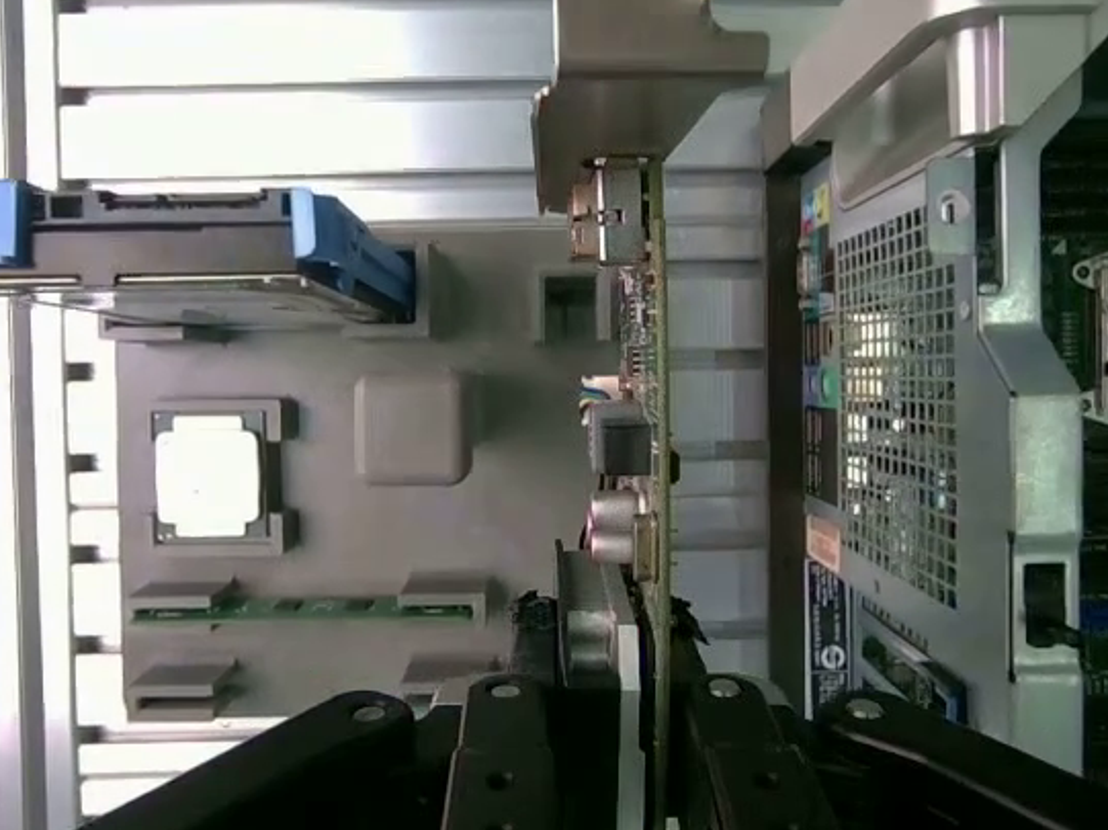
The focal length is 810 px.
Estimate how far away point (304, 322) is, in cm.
30.0
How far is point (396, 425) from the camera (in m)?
0.206
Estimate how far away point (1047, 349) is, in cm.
19.5
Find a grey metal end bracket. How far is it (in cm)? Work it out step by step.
Position in the image: (642, 56)
Endpoints: (556, 69), (764, 69)
Apparent size = 764 - 556 = 208 px
True size: about 2.6 cm
Depth = focal length * true size / apparent size = 810 * 2.6 / 208 = 10.1 cm
